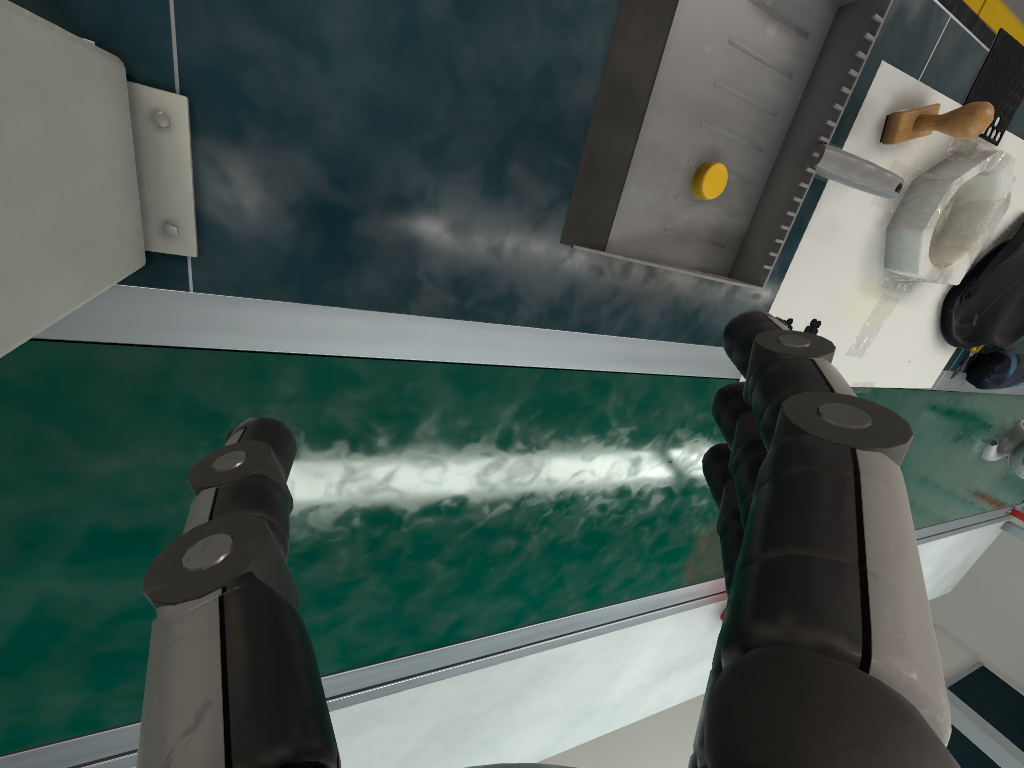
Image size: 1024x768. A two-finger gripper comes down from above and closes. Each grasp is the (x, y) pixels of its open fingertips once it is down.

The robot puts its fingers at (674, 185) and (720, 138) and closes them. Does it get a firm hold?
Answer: No

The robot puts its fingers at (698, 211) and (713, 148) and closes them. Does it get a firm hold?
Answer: Yes

